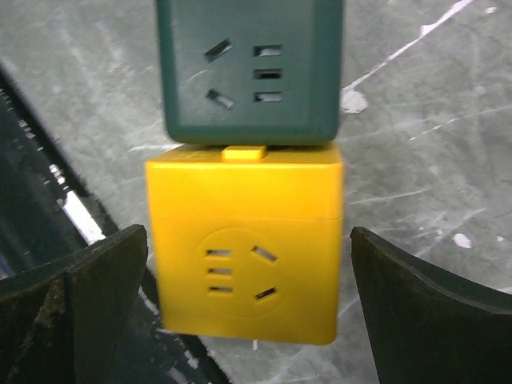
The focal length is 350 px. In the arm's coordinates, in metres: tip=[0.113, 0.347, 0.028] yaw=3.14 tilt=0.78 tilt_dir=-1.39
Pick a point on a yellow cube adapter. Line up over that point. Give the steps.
Yellow cube adapter: at (246, 200)
Spot straight below the gripper: (247, 233)
Gap right in the picture ≈ 0.009 m
Gap up in the picture ≈ 0.020 m
Picture right, in the arm's axes = (cos(yaw), sin(yaw)) = (cos(3.14), sin(3.14)) = (-1.000, 0.002)
Picture up, in the arm's axes = (-sin(yaw), cos(yaw)) = (-0.002, -1.000)
Move = gap right * picture right + gap up * picture up = 0.009 * (-1.000, 0.002) + 0.020 * (-0.002, -1.000) = (-0.009, -0.020) m
Goal = tip + move = (0.113, 0.347) + (-0.009, -0.020) = (0.104, 0.327) m
Distance to move = sqrt((-0.009)^2 + (-0.020)^2) = 0.022 m
Lined up before the move (within 0.02 m)? 0.022 >= 0.02, so no
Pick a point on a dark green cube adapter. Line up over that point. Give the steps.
Dark green cube adapter: at (250, 51)
Spot straight below the gripper: (247, 233)
Gap right in the picture ≈ 0.011 m
Gap up in the picture ≈ 0.063 m
Picture right, in the arm's axes = (cos(yaw), sin(yaw)) = (cos(3.14), sin(3.14)) = (-1.000, 0.002)
Picture up, in the arm's axes = (-sin(yaw), cos(yaw)) = (-0.002, -1.000)
Move = gap right * picture right + gap up * picture up = 0.011 * (-1.000, 0.002) + 0.063 * (-0.002, -1.000) = (-0.011, -0.063) m
Goal = tip + move = (0.113, 0.347) + (-0.011, -0.063) = (0.102, 0.284) m
Distance to move = sqrt((-0.011)^2 + (-0.063)^2) = 0.064 m
Lined up before the move (within 0.02 m)? 0.064 >= 0.02, so no
